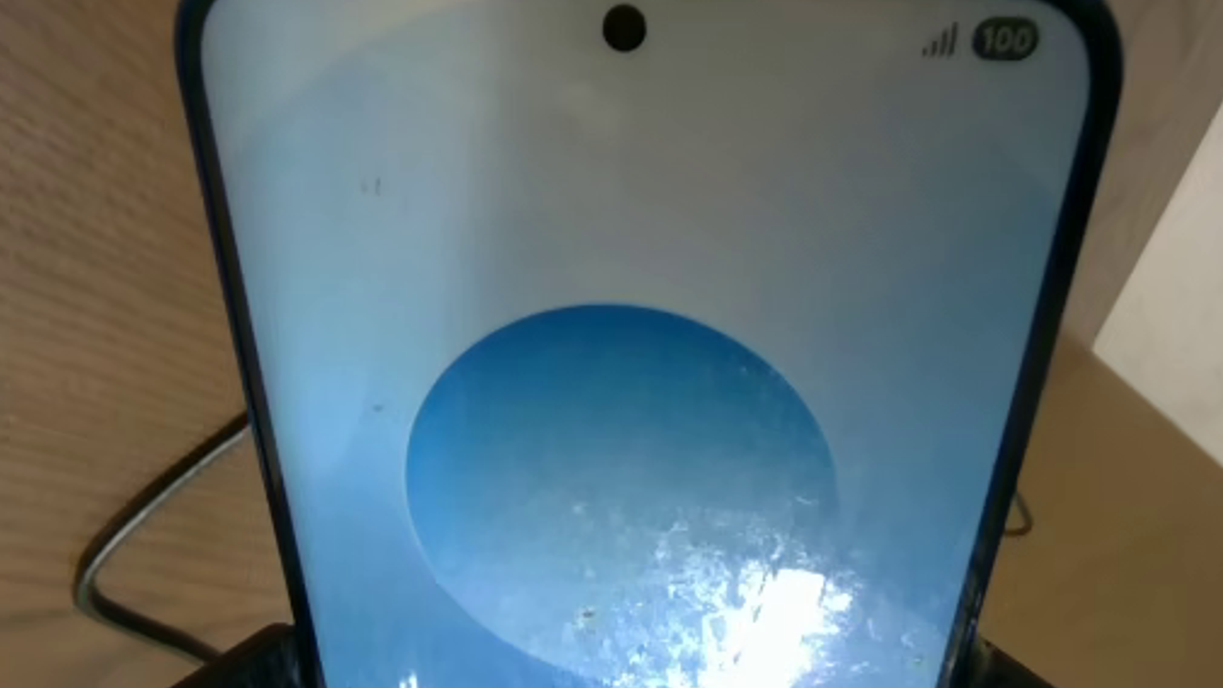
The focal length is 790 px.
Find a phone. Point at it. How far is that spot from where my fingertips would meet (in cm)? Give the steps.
Where the fingertips would meet: pixel (628, 678), depth ~ 9.5 cm
Phone: pixel (647, 214), depth ~ 6.4 cm
Ahead = object depth - fingertip depth = 6.4 - 9.5 = -3.1 cm
Right of the fingertips ~ 0.2 cm
Down from the fingertips ~ -4.9 cm
Total distance = sqrt(ahead**2 + right**2 + down**2) = sqrt((-3.1)**2 + 0.2**2 + (-4.9)**2) = 5.8 cm
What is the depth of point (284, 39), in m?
0.06
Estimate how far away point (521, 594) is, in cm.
8.1
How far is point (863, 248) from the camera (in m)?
0.06
